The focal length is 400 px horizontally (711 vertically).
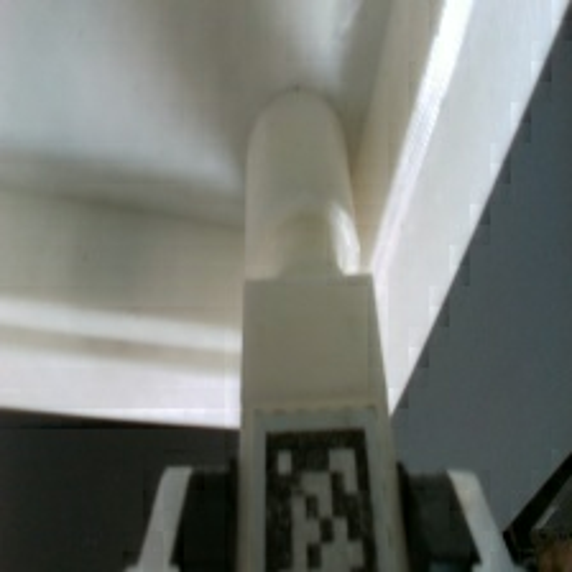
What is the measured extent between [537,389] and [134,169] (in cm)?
20.3

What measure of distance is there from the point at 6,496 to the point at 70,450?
57 mm

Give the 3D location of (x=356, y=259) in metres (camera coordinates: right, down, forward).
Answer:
(0.018, -0.003, 0.112)

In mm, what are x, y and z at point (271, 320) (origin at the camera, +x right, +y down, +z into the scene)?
(-4, 4, 79)

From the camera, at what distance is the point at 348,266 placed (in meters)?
0.106

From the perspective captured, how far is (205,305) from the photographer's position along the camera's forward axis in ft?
0.423

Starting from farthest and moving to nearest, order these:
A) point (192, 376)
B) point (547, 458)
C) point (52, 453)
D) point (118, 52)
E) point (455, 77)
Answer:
point (547, 458) > point (52, 453) > point (192, 376) > point (118, 52) > point (455, 77)

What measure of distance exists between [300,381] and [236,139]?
0.066 metres

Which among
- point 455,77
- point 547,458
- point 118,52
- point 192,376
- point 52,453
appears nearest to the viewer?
point 455,77

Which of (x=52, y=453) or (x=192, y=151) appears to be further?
(x=52, y=453)

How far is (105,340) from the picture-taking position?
4.90 inches

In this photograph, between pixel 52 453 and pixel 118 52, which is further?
pixel 52 453

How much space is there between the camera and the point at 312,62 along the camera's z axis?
0.385ft

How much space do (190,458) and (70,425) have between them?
61mm

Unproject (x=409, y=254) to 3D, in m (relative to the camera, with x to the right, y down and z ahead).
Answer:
(0.034, -0.004, 0.115)

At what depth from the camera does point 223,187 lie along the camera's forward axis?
13.5 centimetres

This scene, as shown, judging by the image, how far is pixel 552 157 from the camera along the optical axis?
14.2 cm

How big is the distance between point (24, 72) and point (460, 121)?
117mm

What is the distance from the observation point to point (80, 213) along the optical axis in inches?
5.25

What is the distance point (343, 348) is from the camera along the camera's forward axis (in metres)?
0.077

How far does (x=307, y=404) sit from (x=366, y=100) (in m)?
0.069

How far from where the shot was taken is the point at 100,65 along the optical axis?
0.114 m

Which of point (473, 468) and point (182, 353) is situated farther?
point (473, 468)
